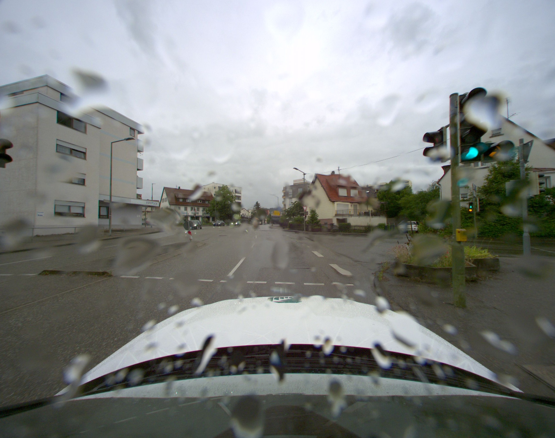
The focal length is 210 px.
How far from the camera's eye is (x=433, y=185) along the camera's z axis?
2717cm

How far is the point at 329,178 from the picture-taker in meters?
34.1

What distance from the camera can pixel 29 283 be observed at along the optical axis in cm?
489

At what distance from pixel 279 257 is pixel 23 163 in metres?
26.3

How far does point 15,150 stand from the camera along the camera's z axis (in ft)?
13.2

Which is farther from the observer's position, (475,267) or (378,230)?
(378,230)

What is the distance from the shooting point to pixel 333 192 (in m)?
31.8

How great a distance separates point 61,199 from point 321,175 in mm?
31480

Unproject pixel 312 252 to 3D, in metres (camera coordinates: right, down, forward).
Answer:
(1.50, 1.65, 10.03)

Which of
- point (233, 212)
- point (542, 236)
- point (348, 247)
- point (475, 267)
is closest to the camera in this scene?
point (475, 267)

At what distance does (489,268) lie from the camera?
5.43 m

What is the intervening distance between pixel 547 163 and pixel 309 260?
2294 cm

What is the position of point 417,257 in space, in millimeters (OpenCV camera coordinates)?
(3542, 1029, 5409)

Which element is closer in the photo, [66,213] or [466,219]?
[466,219]

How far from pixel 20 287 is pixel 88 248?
795cm

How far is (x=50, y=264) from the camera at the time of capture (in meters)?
7.20

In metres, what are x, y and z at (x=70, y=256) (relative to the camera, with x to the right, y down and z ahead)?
(-9.04, 1.63, 8.90)

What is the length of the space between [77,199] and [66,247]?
1354 cm

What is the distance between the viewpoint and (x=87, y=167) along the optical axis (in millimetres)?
22262

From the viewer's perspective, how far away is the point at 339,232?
79.7 feet

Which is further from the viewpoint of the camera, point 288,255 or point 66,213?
point 66,213

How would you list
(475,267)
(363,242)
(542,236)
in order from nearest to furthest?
(475,267) < (363,242) < (542,236)

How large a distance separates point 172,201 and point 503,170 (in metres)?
75.0
